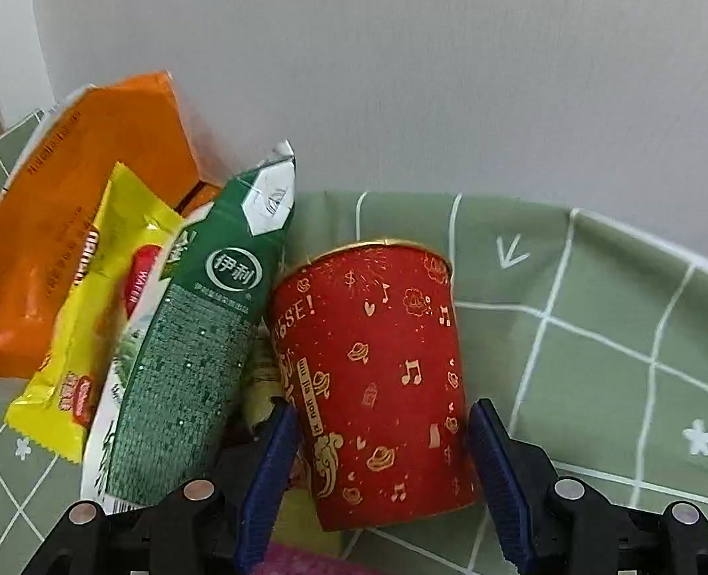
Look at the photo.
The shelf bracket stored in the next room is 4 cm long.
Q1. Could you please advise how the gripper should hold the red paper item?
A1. Gently, without crushing it

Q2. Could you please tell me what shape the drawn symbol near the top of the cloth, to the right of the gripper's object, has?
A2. An arrow

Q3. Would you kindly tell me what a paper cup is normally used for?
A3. It is normally used for holding drinks.

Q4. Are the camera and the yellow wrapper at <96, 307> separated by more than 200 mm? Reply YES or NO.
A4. NO

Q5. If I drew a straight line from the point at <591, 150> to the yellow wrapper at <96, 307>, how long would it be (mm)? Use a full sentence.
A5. The segment joining the point at <591, 150> and the yellow wrapper at <96, 307> has a length of 191 mm.

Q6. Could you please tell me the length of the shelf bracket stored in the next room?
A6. The shelf bracket is 4 cm long.

